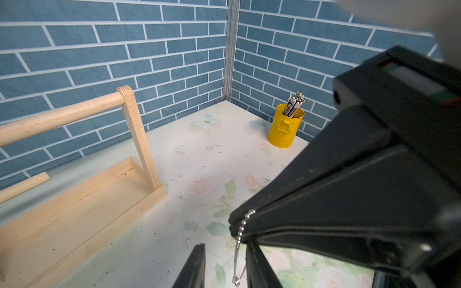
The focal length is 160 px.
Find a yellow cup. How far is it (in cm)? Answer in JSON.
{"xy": [285, 125], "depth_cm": 52.0}
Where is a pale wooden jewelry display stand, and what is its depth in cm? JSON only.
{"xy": [53, 238], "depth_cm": 31.8}
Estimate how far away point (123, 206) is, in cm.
37.8
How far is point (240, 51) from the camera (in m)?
0.688
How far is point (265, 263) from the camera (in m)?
0.074
